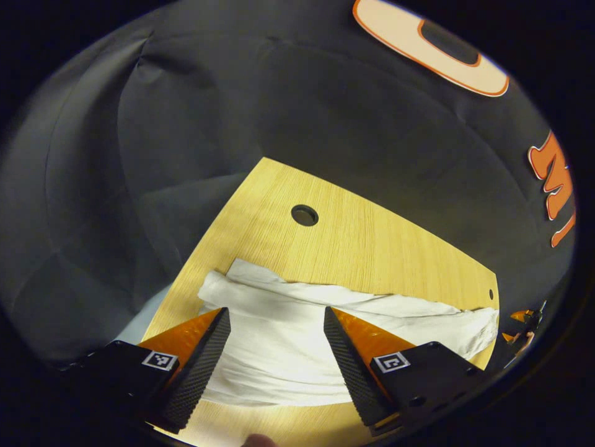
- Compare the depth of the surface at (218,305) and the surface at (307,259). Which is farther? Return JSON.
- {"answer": "surface at (307,259)"}
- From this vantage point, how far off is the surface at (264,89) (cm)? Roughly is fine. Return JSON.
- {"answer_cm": 28}
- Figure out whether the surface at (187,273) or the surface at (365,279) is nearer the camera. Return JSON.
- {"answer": "surface at (187,273)"}
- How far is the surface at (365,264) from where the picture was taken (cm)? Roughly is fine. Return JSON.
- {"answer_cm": 38}
